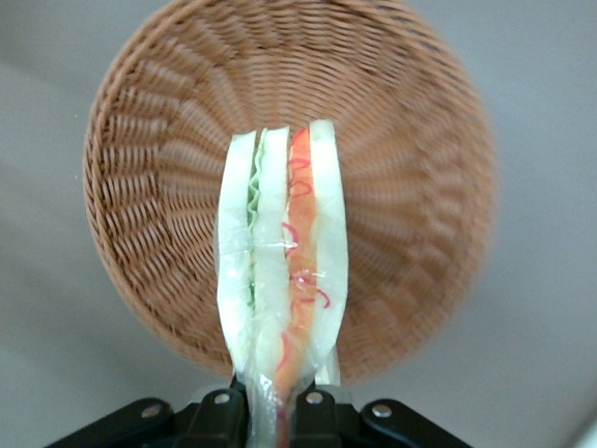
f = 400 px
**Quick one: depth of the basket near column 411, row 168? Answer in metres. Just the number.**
0.294

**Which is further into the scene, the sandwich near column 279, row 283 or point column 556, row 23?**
point column 556, row 23

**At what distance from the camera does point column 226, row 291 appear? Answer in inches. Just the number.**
6.1

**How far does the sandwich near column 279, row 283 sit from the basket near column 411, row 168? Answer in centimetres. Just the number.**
18.2

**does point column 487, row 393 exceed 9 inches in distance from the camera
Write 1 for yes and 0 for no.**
1

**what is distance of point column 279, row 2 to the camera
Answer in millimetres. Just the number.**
263

